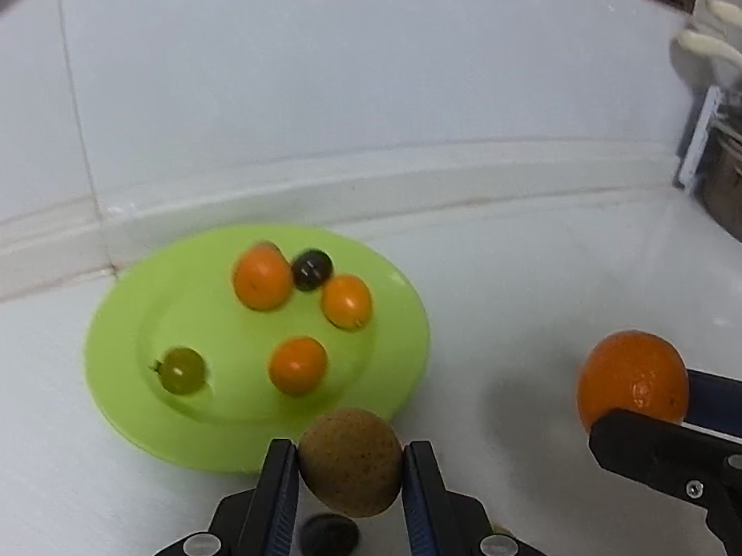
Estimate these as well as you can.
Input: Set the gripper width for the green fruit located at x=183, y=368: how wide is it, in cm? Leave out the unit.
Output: 2.9
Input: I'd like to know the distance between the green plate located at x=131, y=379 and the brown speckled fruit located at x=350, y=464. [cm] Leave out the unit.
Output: 20.6
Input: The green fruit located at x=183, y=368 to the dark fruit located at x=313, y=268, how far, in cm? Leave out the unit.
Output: 11.6
